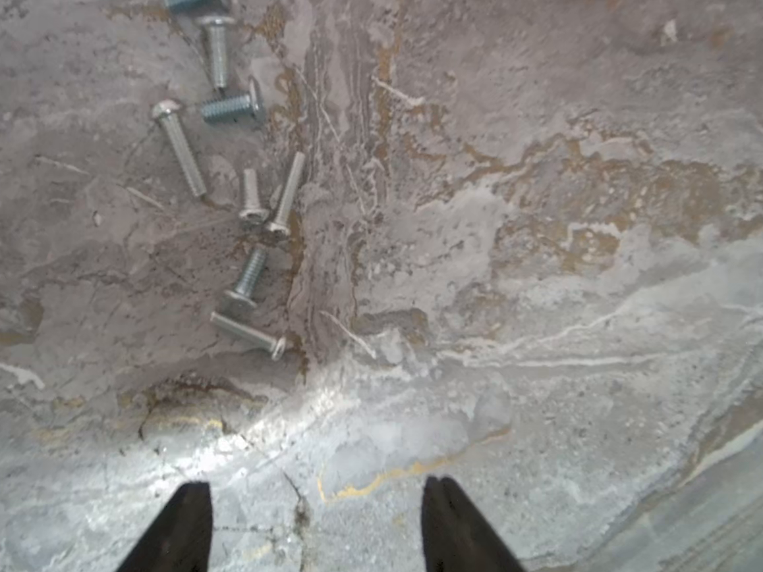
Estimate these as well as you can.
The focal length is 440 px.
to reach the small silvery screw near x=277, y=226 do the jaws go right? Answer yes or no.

No.

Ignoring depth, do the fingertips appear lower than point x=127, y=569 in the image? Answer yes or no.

No.

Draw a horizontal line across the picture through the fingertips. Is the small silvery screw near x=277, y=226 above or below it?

Above.

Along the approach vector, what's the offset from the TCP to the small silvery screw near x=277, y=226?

Approximately 0.046m.

